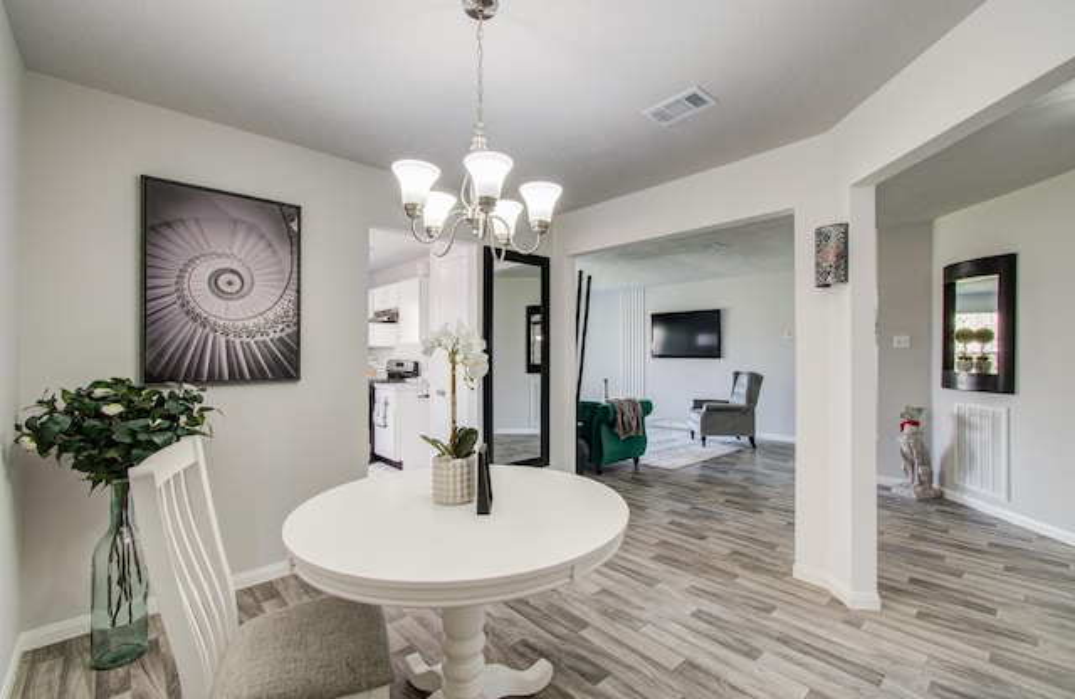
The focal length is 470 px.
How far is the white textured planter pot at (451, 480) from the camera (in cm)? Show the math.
Edges: (453, 457), (453, 505)
Actual size: about 16.4 cm
Size in the image = 505 - 457 = 48 px
Depth = focal length * actual size / size in the image = 470 * 16.4 / 48 = 160.6 cm
